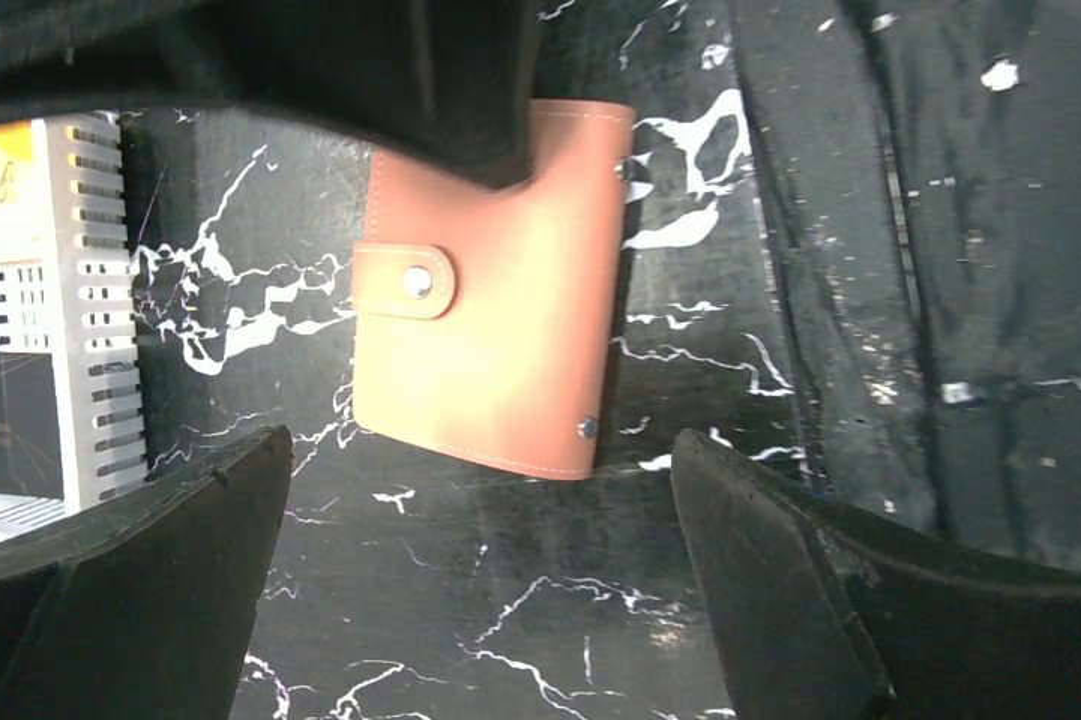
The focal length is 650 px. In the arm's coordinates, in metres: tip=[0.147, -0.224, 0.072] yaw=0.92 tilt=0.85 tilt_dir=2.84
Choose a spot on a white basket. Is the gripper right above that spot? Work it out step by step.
White basket: at (51, 306)
Where the gripper would land: (530, 416)
Gap right in the picture ≈ -0.167 m
Gap up in the picture ≈ 0.031 m
Picture right, in the arm's axes = (cos(yaw), sin(yaw)) = (cos(0.92), sin(0.92)) = (0.606, 0.796)
Picture up, in the arm's axes = (-sin(yaw), cos(yaw)) = (-0.796, 0.606)
Move = gap right · picture right + gap up · picture up = -0.167 · (0.606, 0.796) + 0.031 · (-0.796, 0.606) = (-0.126, -0.114) m
Goal = tip + move = (0.147, -0.224) + (-0.126, -0.114) = (0.021, -0.338) m
Distance to move = √((-0.126)² + (-0.114)²) = 0.170 m
Lined up (within 0.02 m)? 0.170 ≥ 0.02, so no
